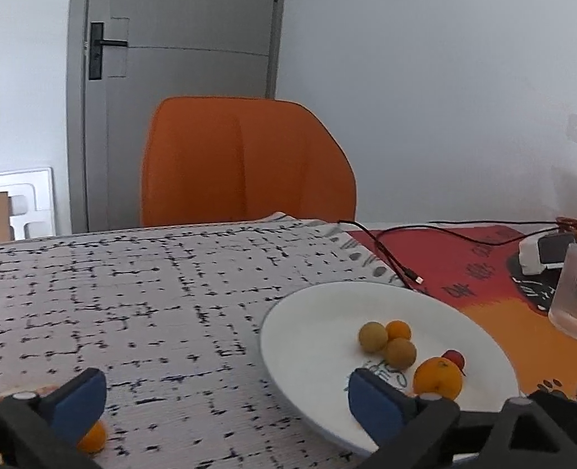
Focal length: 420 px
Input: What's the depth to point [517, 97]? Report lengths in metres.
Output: 0.796 meters.
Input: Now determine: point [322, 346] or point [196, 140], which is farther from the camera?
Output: Point [196, 140].
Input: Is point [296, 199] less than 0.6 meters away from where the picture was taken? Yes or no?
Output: No.
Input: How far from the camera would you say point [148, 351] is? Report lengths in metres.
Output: 0.298 meters.
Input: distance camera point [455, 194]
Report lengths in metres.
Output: 0.999 meters.
